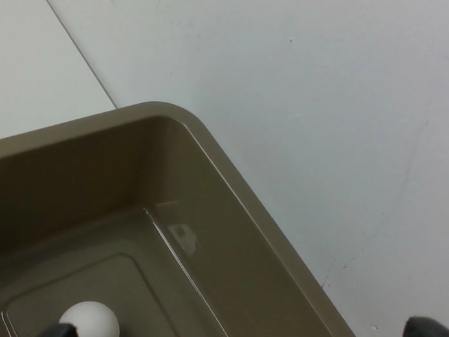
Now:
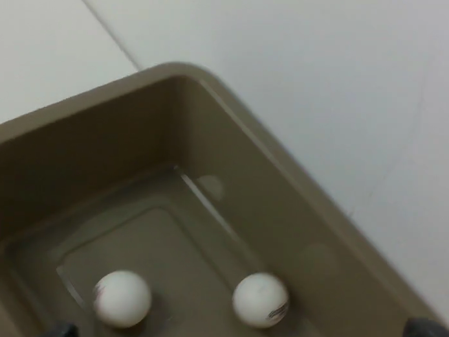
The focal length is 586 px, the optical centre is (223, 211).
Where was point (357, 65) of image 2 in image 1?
[348, 126]
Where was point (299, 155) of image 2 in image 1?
[277, 215]
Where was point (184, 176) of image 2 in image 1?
[155, 223]
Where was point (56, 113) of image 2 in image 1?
[21, 144]
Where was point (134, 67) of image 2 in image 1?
[113, 105]
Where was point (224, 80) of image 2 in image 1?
[206, 128]
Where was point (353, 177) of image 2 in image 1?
[333, 244]
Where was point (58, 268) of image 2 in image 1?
[3, 312]
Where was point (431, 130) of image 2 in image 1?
[421, 204]
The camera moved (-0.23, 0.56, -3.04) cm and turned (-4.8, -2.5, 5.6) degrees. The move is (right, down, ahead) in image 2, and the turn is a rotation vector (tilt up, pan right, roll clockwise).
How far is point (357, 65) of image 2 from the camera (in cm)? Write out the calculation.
Match in image 1: (348, 126)
Lens distortion: small
With the camera's turn undone = (348, 126) rotated by (4.8, 2.5, -5.6) degrees = (366, 61)
Shift in x = 366 - 357 = 9 px, too small to triangulate
Depth by eye ~ 34.0 cm
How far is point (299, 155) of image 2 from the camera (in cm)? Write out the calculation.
Match in image 1: (277, 215)
Lens distortion: small
With the camera's turn undone = (277, 215) rotated by (4.8, 2.5, -5.6) degrees = (301, 159)
Shift in y = 159 - 155 = 4 px, too small to triangulate
Depth by eye ~ 42.5 cm
